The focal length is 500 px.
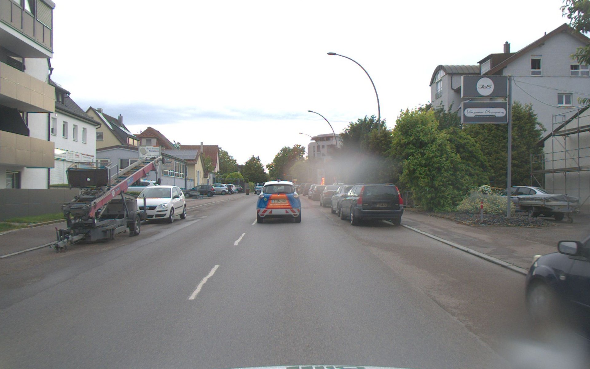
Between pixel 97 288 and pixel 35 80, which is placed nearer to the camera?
pixel 97 288

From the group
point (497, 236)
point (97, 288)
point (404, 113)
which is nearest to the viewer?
point (97, 288)

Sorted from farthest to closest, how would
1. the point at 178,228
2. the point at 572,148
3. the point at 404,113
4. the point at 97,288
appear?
the point at 572,148 → the point at 404,113 → the point at 178,228 → the point at 97,288

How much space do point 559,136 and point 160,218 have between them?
78.1 feet

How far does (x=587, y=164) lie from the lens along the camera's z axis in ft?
84.2

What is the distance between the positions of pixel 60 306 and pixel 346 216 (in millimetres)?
15286

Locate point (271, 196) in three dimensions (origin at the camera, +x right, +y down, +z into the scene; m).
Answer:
(-1.05, 0.51, 18.26)

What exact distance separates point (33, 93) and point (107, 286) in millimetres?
19742

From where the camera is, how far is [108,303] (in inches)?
253

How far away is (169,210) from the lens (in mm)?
20081

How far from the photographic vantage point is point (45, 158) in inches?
987

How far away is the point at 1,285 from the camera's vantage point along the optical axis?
7.92 m

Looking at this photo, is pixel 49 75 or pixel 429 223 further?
pixel 49 75

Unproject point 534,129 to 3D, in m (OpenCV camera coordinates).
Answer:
(19.25, -4.08, 40.68)

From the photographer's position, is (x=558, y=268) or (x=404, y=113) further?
(x=404, y=113)

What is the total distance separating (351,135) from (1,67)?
99.1 ft

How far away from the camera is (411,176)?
75.7ft

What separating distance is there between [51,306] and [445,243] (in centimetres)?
924

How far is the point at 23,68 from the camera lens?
26.0 meters

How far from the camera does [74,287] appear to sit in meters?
7.65

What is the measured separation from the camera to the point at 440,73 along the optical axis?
163ft

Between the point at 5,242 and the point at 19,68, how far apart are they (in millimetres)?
15945

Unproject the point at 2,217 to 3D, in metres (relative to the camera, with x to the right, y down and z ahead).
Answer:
(-10.41, 1.20, 17.36)
